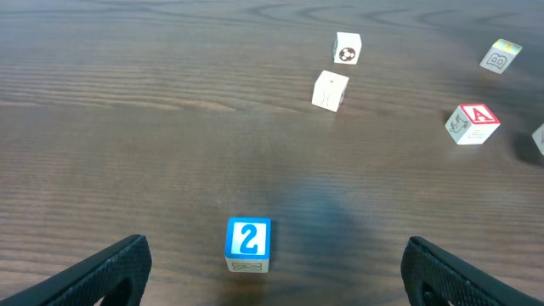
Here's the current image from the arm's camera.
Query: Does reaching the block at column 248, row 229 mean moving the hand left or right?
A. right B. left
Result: B
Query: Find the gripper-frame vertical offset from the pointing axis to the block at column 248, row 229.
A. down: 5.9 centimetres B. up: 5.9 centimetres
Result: A
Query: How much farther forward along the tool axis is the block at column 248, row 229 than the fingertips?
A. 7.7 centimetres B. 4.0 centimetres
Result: A
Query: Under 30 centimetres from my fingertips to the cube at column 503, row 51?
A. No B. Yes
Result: A
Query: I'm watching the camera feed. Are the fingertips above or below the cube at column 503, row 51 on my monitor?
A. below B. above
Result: A
